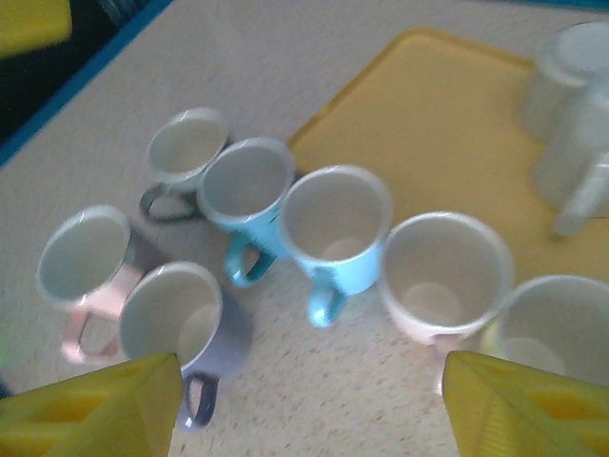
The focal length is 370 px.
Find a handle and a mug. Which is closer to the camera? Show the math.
Handle: pixel (188, 423), depth: about 26.5 cm
Mug: pixel (337, 213), depth: about 33.4 cm
Comparison: 26.5 < 33.4
Closer to the camera: handle
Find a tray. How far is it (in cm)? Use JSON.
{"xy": [425, 118], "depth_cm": 42.5}
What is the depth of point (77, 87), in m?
0.624
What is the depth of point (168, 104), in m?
0.543
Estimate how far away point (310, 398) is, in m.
0.313
